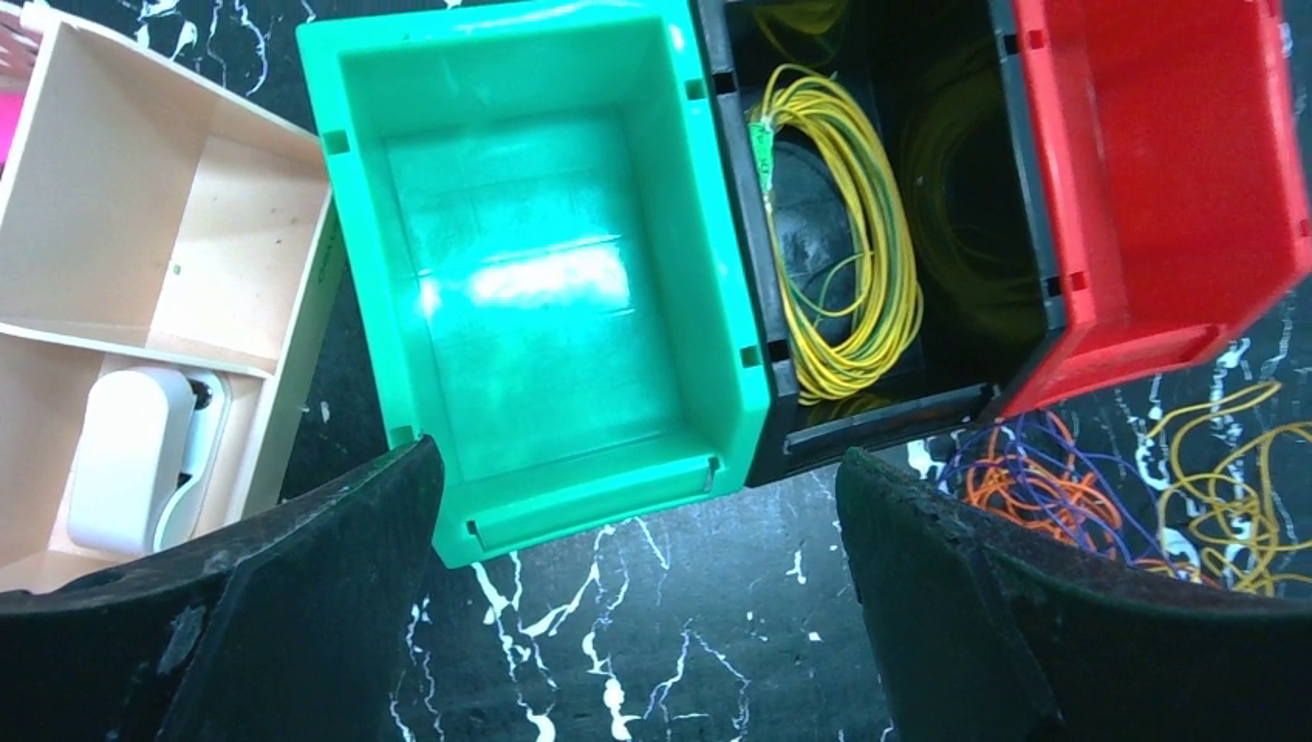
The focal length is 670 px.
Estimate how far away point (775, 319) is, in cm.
22.1
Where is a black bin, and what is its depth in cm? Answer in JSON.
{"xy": [922, 61], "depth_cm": 27.5}
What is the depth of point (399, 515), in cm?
12.5
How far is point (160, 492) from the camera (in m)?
0.209
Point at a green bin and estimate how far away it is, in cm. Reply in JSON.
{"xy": [517, 124], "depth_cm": 27.7}
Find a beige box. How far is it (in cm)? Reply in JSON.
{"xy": [175, 255], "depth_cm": 25.5}
